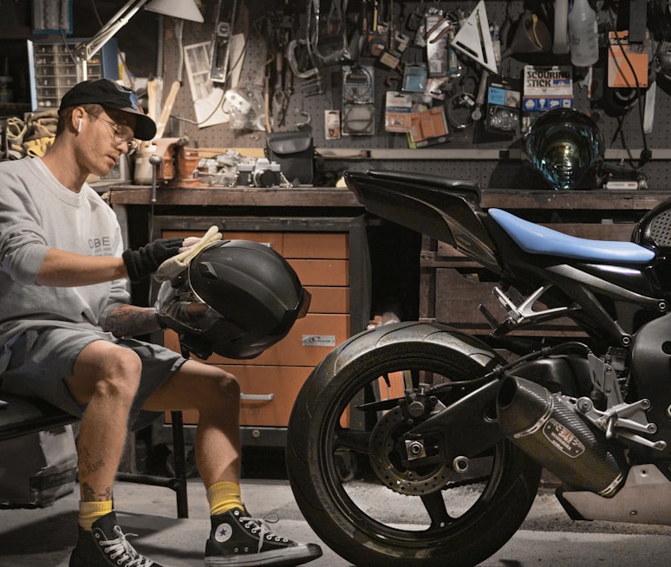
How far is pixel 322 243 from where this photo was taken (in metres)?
3.58

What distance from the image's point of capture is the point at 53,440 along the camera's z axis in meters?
3.27

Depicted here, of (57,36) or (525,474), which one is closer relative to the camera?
(525,474)

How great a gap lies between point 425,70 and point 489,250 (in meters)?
1.95

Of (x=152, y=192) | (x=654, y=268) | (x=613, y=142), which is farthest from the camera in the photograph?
(x=613, y=142)

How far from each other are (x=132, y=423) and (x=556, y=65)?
2.36m

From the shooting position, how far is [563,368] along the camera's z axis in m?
2.44

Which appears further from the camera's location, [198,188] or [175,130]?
[175,130]

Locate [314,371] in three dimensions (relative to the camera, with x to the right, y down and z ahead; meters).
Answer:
(-0.05, 0.22, 2.65)

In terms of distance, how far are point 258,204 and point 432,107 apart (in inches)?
42.8

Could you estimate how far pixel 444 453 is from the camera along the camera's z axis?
8.20 ft

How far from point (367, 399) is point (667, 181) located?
1.50 m

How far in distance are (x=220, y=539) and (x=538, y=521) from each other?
1.02 metres

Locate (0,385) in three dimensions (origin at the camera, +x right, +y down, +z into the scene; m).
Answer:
(-0.85, 0.26, 2.73)

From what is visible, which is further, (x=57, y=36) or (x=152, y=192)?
(x=57, y=36)

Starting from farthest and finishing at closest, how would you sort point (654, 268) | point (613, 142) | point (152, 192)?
point (613, 142), point (152, 192), point (654, 268)

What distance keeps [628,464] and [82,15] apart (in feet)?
9.96

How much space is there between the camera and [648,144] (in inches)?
166

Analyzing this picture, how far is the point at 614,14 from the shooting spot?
4.20m

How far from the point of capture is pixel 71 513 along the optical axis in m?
3.30

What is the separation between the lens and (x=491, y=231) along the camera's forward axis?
2.48m

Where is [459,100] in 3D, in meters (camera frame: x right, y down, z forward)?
(0.50, -0.74, 4.29)

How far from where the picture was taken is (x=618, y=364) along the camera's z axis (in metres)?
2.46
